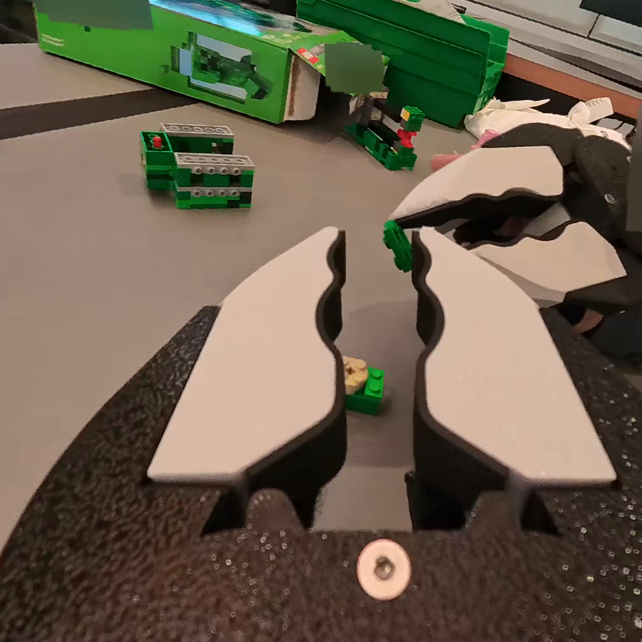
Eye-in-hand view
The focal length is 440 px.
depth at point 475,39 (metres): 0.490
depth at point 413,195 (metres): 0.155
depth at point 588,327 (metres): 0.234
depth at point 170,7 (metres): 0.407
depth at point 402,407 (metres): 0.211
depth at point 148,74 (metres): 0.447
